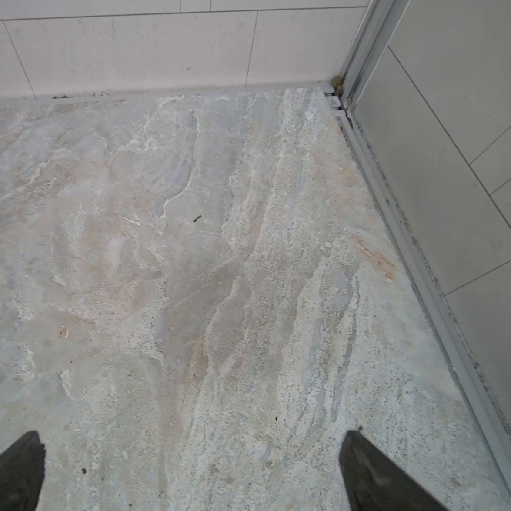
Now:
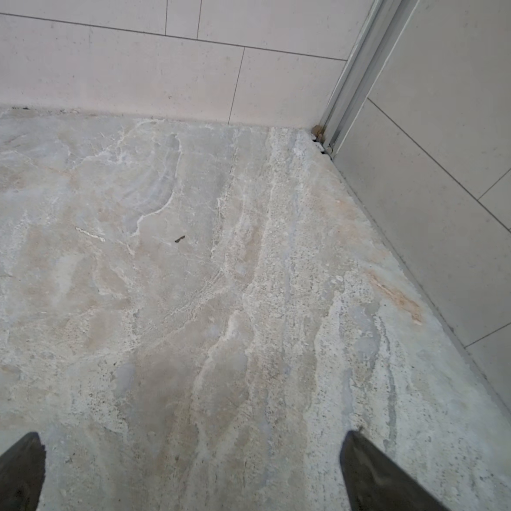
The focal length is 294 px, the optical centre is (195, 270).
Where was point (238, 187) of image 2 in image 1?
[247, 163]
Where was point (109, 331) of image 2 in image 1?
[148, 295]
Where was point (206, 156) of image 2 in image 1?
[220, 132]
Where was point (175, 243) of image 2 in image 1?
[193, 222]
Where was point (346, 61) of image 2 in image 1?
[367, 7]
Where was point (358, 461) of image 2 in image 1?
on the gripper
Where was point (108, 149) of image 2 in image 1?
[136, 136]
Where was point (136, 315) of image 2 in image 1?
[166, 282]
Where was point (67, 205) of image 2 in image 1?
[109, 195]
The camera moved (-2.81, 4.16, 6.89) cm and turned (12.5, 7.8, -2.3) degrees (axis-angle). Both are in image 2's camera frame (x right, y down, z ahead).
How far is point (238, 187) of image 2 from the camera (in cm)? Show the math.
Match in image 1: (247, 163)
Lens distortion: small, but non-square pixels can throw off triangulation
Depth by eye ≈ 30.4 cm
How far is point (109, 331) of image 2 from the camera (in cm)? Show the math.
Match in image 1: (148, 295)
Lens distortion: small
With the camera's turn undone = (148, 295) rotated by (-12.5, -7.8, 2.3) degrees = (100, 361)
Parallax in y = 361 - 331 = 30 px
Pixels from centre = 361 - 270 = 91 px
Depth = (focal length × move down - pixels from centre × move ahead) / parallax = (294 × 4.16 - 91 × 6.89) / 30 = (1223.04 - 626.99) / 30 = 596.05 / 30 = 19.9 cm
